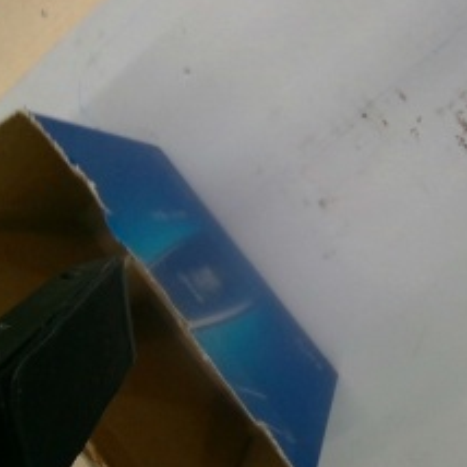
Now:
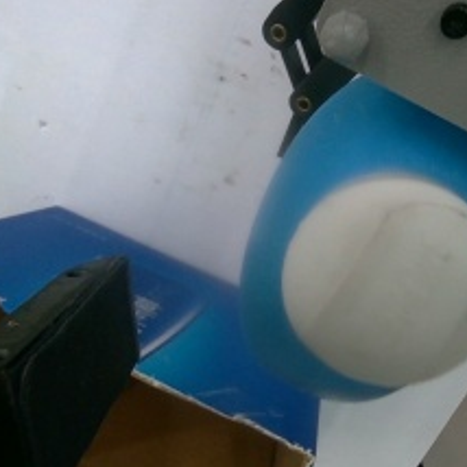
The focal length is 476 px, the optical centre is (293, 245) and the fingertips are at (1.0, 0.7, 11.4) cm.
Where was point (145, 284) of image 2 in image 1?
[211, 260]
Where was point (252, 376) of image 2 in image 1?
[280, 389]
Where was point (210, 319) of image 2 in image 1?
[256, 319]
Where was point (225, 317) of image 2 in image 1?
[266, 324]
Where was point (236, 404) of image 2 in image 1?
[264, 411]
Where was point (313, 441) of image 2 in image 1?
out of view
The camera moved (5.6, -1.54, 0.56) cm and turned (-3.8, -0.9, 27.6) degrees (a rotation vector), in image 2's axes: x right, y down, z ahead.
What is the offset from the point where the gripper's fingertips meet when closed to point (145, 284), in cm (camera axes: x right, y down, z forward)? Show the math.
In image 1: (211, 260)
Lens distortion: small
Without the rotation = (211, 260) rotated by (3.8, 0.9, -27.6) degrees = (227, 264)
Parallax in x = 227 - 145 = 82 px
Pixels from centre = 227 - 293 = -66 px
Depth = (focal length * move right - pixels from centre * move ahead) / parallax = (476 * 5.6 - (-66) * 0.56) / 82 = (2665.6 - (-36.96)) / 82 = 2702.56 / 82 = 33.0 cm
Right of the camera = (x - centre x) * depth / focal length = (145 - 293) * 33.0 / 476 = -10.3 cm
Down from the camera = (y - centre y) * depth / focal length = (284 - 245) * 33.0 / 476 = 2.7 cm
Offset = (right, down, depth) - fingertips = (-10.3, 2.7, 33.0) - (1.0, 0.7, 11.4) = (-11.3, 2.0, 21.6) cm
Would the fingertips close on that exact spot? no
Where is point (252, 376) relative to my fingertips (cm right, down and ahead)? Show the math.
In image 1: (280, 389)
Lens distortion: small
Without the rotation = (280, 389) rotated by (3.8, 0.9, -27.6) degrees = (347, 345)
Parallax in x = 347 - 252 = 95 px
Pixels from centre = 347 - 293 = 54 px
Depth = (focal length * move right - pixels from centre * move ahead) / parallax = (476 * 5.6 - 54 * 0.56) / 95 = (2665.6 - 30.24) / 95 = 2635.36 / 95 = 27.7 cm
Right of the camera = (x - centre x) * depth / focal length = (252 - 293) * 27.7 / 476 = -2.4 cm
Down from the camera = (y - centre y) * depth / focal length = (376 - 245) * 27.7 / 476 = 7.6 cm
Offset = (right, down, depth) - fingertips = (-2.4, 7.6, 27.7) - (1.0, 0.7, 11.4) = (-3.4, 6.9, 16.3) cm
Would the fingertips close on that exact spot? no
